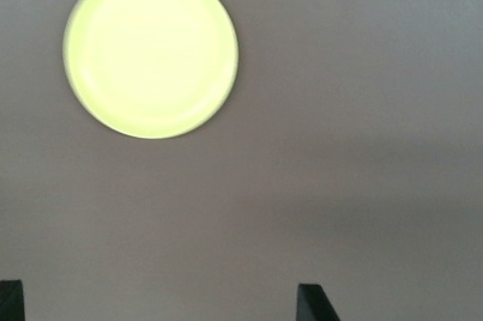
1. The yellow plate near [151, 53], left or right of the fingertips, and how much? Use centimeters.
3.5 to the left
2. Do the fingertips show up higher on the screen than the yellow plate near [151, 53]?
no
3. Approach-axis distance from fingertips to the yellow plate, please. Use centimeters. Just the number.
36.5
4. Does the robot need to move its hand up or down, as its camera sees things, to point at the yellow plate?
up
